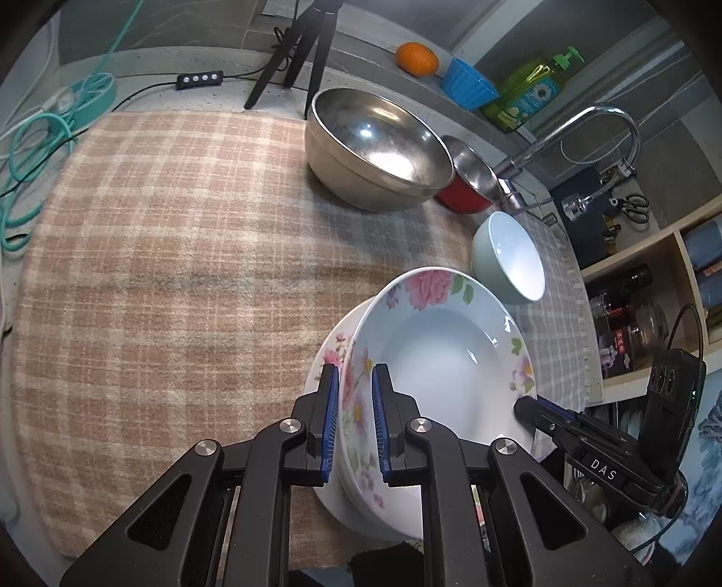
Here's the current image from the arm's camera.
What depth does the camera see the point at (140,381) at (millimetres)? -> Roughly 133 millimetres.
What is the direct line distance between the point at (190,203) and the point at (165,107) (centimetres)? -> Roughly 20.5 centimetres.
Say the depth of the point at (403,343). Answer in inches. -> Roughly 6.5 inches.
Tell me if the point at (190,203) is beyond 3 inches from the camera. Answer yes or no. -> Yes.
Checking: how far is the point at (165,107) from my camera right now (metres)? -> Roughly 0.225 metres.
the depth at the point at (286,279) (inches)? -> Roughly 7.9 inches.
